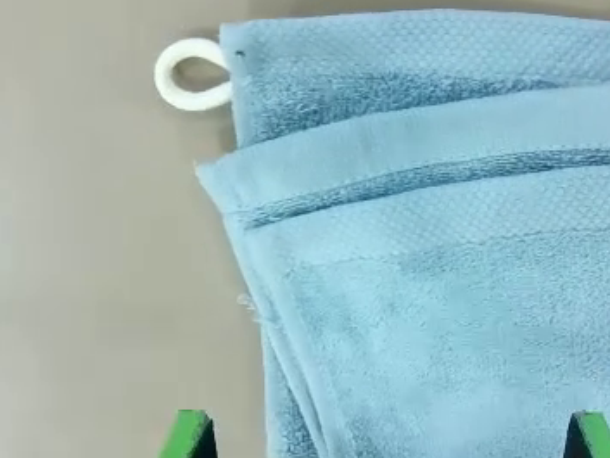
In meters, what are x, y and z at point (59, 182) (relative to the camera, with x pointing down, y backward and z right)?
(-0.017, -0.226, -0.094)

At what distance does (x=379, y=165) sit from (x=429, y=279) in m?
0.04

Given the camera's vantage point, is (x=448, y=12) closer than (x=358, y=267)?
Yes

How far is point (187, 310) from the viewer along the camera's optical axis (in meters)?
0.24

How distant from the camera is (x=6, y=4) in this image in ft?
0.64

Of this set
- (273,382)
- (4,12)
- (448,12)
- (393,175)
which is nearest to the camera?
(448,12)

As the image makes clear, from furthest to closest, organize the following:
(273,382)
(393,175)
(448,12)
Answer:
1. (273,382)
2. (393,175)
3. (448,12)

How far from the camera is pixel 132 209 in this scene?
0.731 ft

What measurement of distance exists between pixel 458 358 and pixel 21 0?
0.20 m

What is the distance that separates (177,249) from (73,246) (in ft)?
0.16

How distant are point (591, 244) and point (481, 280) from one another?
0.04m

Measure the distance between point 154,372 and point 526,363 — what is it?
15.4 centimetres

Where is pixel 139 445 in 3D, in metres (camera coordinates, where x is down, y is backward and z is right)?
(0.106, -0.292, -0.085)

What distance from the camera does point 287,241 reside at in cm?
19.5

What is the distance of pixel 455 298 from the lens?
0.19 metres

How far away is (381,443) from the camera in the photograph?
22.3 centimetres

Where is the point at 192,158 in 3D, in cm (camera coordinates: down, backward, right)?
(-2.3, -20.5, -3.8)

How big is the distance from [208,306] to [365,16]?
0.13 m

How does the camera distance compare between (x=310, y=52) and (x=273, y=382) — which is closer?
(x=310, y=52)

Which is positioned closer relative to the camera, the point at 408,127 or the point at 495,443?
the point at 408,127

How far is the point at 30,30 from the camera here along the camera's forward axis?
19.9 cm

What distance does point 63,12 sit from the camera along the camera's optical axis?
0.631 ft

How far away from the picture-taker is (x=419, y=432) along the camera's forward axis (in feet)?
0.72
